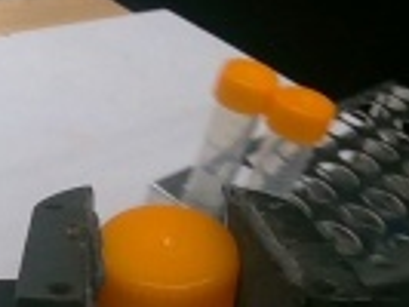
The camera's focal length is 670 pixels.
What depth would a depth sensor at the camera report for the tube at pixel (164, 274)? 9.3 cm.
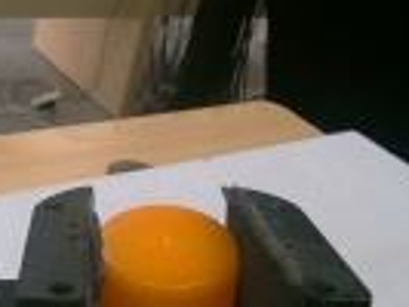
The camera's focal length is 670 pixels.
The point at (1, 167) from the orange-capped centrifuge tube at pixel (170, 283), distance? 41.7 cm.
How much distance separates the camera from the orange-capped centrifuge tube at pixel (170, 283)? 9.3 cm.
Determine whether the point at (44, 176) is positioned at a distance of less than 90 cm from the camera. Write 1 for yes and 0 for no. 1
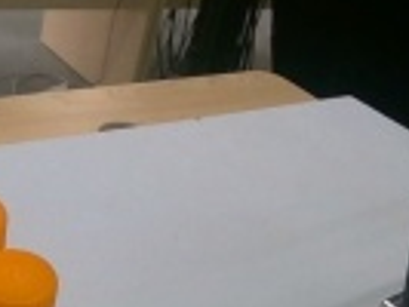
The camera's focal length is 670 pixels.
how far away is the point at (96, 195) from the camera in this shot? 41.2 cm.
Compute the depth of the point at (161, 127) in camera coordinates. 51.5 cm.
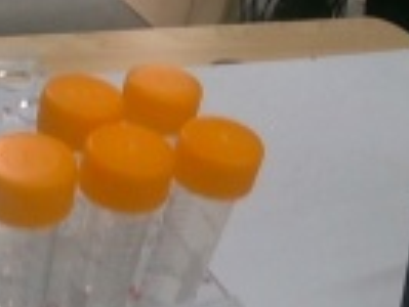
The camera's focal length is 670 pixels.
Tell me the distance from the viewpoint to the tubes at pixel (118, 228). 15.1 cm.
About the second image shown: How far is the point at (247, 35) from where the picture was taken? 162.9 cm.
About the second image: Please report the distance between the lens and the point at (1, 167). 48.3 cm.
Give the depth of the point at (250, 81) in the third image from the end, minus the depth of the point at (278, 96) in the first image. 149.6 cm.
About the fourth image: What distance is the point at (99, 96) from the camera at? 16.3 cm.
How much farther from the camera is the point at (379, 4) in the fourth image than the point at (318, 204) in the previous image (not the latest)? 110.0 cm.
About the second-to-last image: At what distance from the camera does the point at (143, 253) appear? 37.3 cm.
